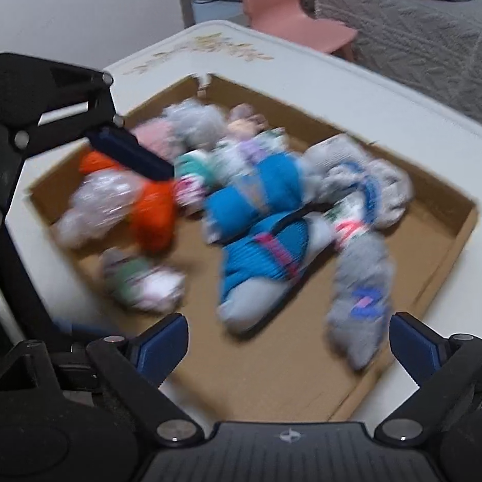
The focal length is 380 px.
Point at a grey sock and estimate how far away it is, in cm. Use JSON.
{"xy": [358, 316], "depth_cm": 21.9}
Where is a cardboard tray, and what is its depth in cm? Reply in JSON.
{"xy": [284, 374], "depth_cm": 23.5}
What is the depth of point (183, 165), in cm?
31.6
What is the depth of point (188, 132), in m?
0.334
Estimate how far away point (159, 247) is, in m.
0.289
